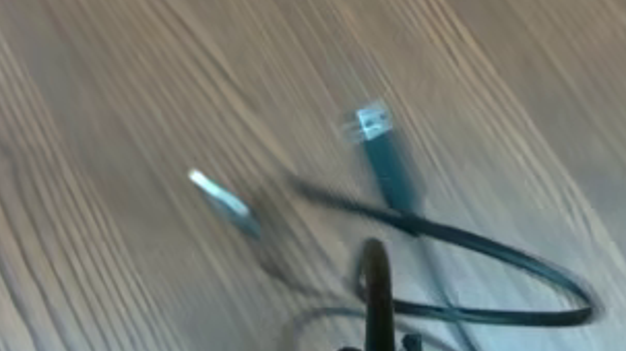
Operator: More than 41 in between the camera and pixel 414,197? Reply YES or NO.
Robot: NO
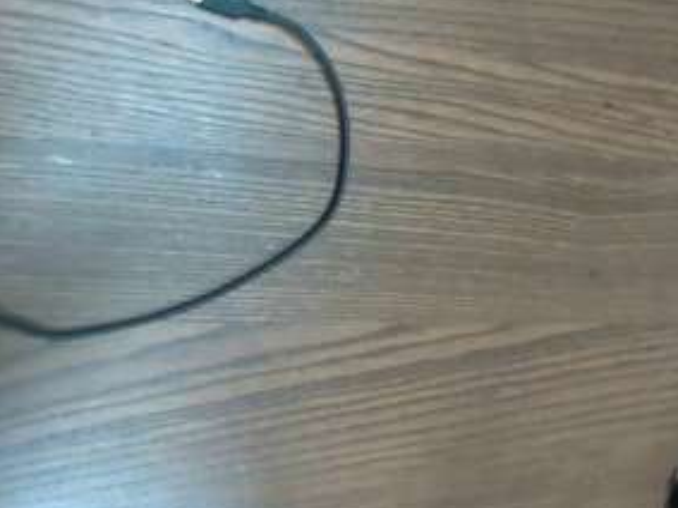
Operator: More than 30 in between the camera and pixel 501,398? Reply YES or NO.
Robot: NO
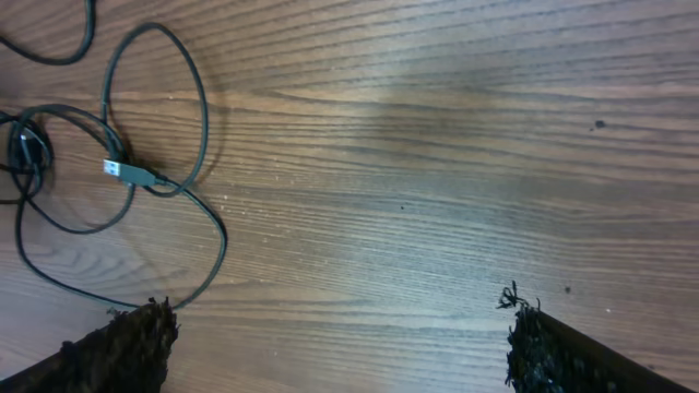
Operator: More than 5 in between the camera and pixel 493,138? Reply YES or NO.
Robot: YES
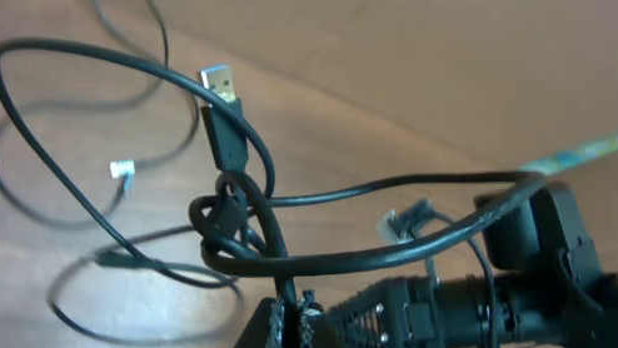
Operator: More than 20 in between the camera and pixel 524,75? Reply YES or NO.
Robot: YES
